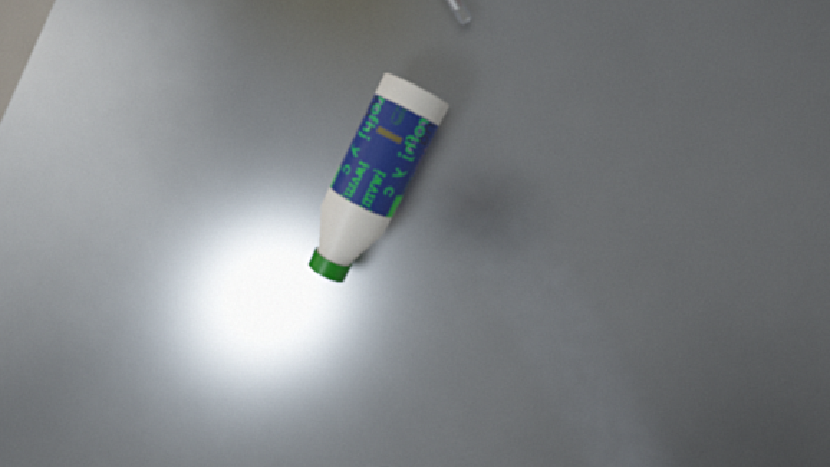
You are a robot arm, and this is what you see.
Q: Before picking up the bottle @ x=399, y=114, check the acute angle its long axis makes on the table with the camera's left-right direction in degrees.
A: 63 deg
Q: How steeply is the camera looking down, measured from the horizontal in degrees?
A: 81 deg
